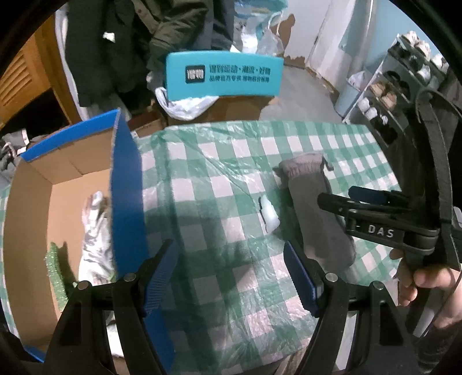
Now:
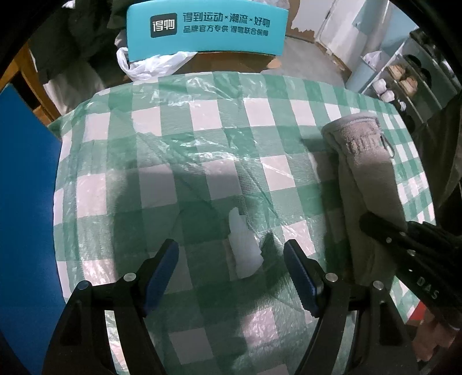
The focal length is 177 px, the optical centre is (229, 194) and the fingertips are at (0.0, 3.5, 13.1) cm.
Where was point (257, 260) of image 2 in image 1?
[277, 221]
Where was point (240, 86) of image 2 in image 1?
[258, 130]
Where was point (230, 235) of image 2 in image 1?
[262, 209]
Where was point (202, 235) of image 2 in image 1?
[247, 210]
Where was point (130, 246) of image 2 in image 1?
[211, 216]
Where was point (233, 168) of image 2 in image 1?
[259, 178]
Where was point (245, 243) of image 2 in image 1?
[271, 211]
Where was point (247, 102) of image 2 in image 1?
[263, 140]
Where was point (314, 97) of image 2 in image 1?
[302, 133]
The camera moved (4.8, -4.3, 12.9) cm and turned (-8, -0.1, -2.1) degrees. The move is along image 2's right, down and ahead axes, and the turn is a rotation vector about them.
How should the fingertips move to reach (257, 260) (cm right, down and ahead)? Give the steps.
Same point in image 1: (277, 221)
Lens distortion: small
Corrected for the turn = (277, 221) rotated by (8, 0.1, 2.1) degrees = (276, 198)
Disparity in y = 198 - 260 = -62 px
Pixels from centre = 198 - 194 = 4 px
Depth = (focal length · move down - pixels from centre · move ahead) / disparity = (177 · (-4.3) - 4 · 12.9) / (-62) = (-761.1 - 51.6) / (-62) = -812.7 / (-62) = 13.1 cm
Right of the camera ≈ 2.2 cm
Down from the camera ≈ 5.2 cm
Offset = (right, down, depth) - fingertips = (2.2, 5.2, 13.1) - (0.0, 3.5, 13.1) = (2.2, 1.7, 0.0) cm
Would closing now pinch that exact spot? maybe
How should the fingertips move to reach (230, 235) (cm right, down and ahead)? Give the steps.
Same point in image 1: (262, 209)
Lens distortion: small
Corrected for the turn = (262, 209) rotated by (8, 0.1, 2.1) degrees = (262, 185)
Disparity in y = 185 - 235 = -50 px
Pixels from centre = 185 - 194 = -9 px
Depth = (focal length · move down - pixels from centre · move ahead) / disparity = (177 · (-4.3) - (-9) · 12.9) / (-50) = (-761.1 - (-116.1)) / (-50) = -645 / (-50) = 12.9 cm
Right of the camera = (x - centre x) · depth / focal length = (230 - 229) · 12.9 / 177 = 0.1 cm
Down from the camera = (y - centre y) · depth / focal length = (235 - 194) · 12.9 / 177 = 3.0 cm
Offset = (right, down, depth) - fingertips = (0.1, 3.0, 12.9) - (0.0, 3.5, 13.1) = (0.1, -0.5, -0.2) cm
Would closing now pinch that exact spot? yes
